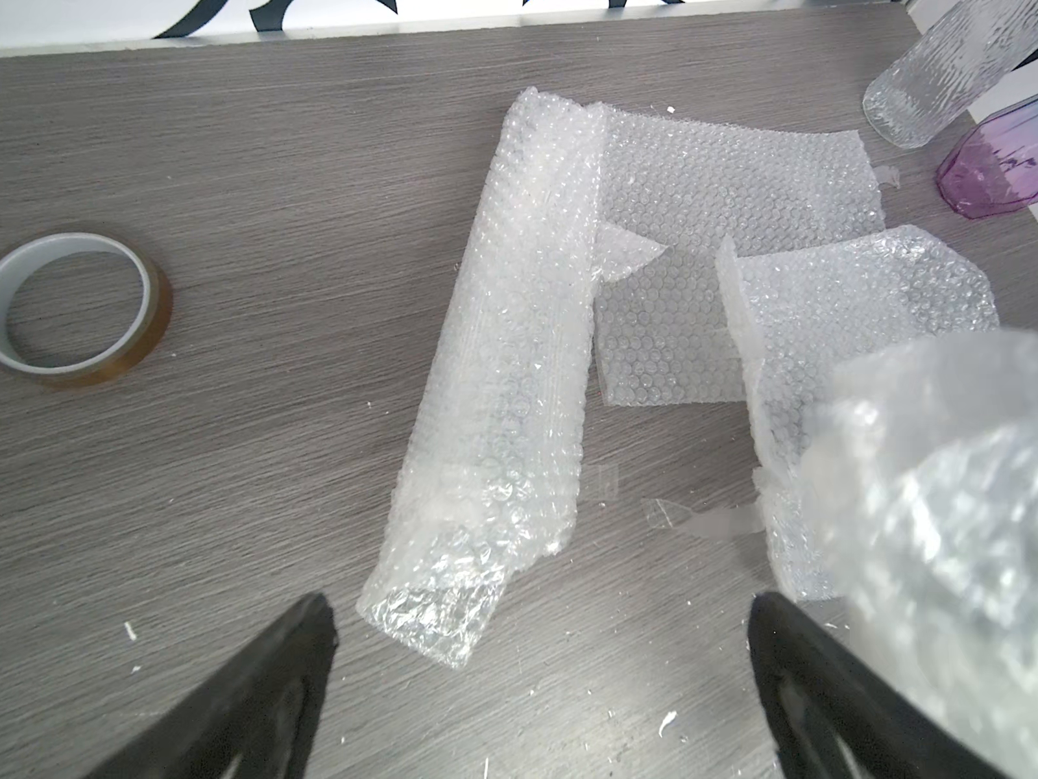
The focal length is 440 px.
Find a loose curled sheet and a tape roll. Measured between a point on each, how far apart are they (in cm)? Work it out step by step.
Loose curled sheet: pixel (506, 377), depth: about 21.6 cm
Tape roll: pixel (71, 307), depth: about 26.0 cm
Difference in the image plane: about 26.7 cm
Depth difference = 26.0 - 21.6 = 4.4 cm
Distance = sqrt(difference in the image plane^2 + depth difference^2) = sqrt(26.7^2 + 4.4^2) = 27.1 cm
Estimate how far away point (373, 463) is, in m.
0.273
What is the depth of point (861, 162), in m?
0.442
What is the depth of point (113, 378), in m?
0.255
